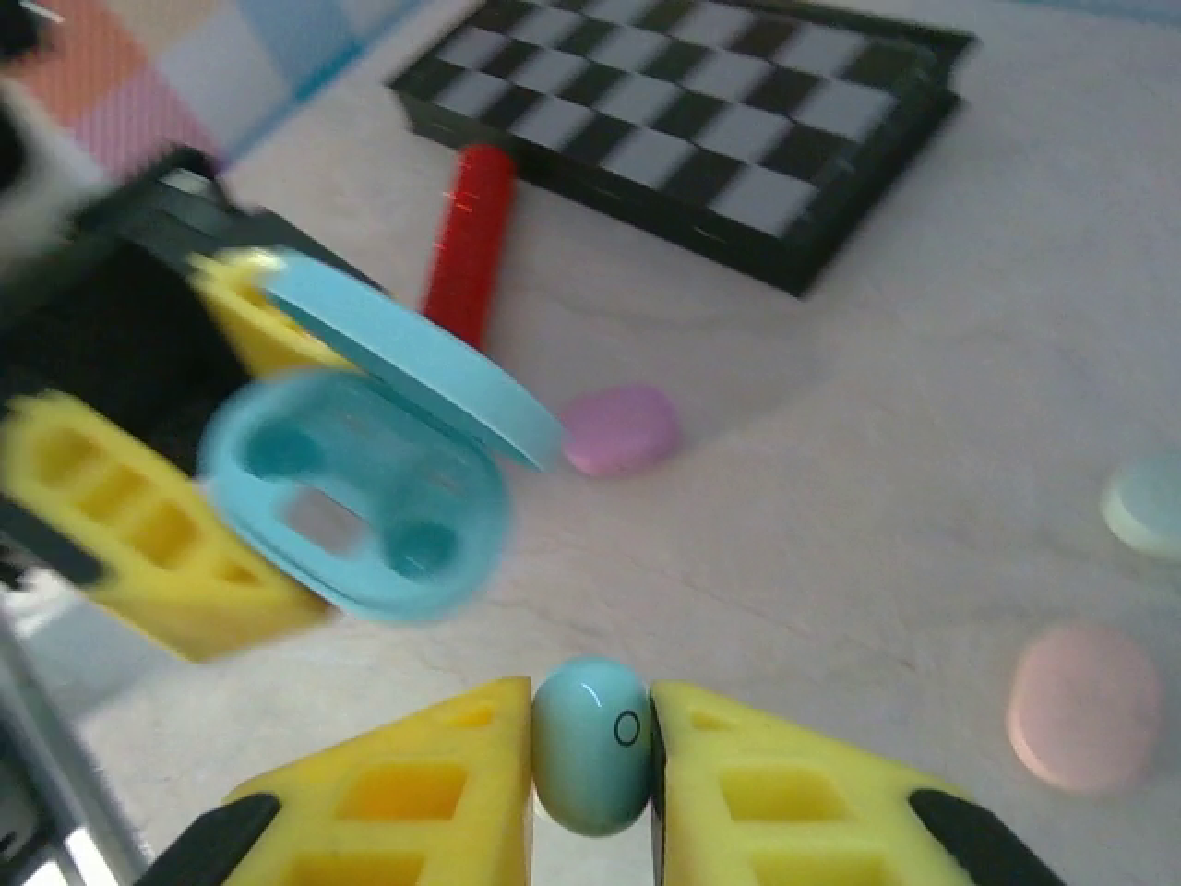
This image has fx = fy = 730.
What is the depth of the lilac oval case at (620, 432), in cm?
37.4
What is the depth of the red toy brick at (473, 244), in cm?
43.6
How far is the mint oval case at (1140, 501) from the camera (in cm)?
29.4
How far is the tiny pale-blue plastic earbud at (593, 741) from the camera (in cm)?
8.6
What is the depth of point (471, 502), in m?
0.135
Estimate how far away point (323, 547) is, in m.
0.127
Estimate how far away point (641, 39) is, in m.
0.488
